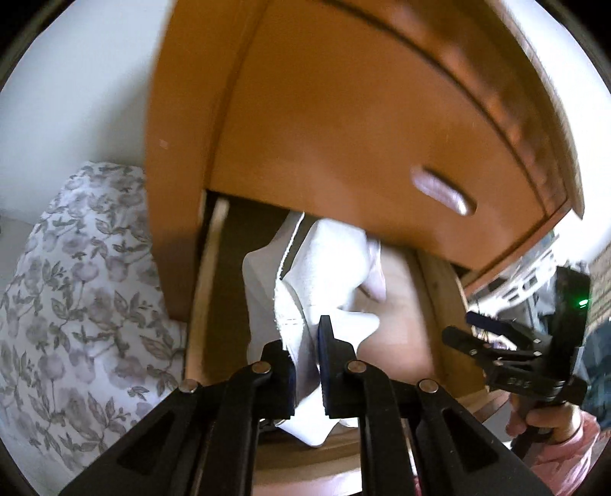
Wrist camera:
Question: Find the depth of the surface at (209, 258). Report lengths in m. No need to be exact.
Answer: 0.17 m

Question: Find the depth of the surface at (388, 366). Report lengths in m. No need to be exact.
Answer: 0.25 m

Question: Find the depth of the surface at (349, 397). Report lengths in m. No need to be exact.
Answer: 0.07 m

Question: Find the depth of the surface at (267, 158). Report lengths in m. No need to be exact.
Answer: 0.14 m

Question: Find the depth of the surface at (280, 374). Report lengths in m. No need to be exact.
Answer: 0.08 m

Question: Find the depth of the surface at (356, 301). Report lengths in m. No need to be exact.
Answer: 0.29 m

